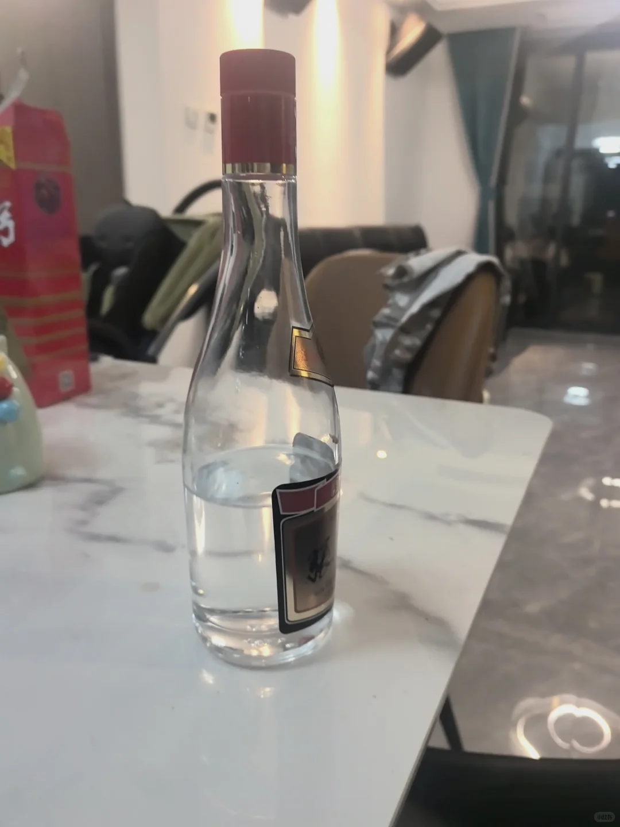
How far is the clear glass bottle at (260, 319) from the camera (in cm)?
29.8
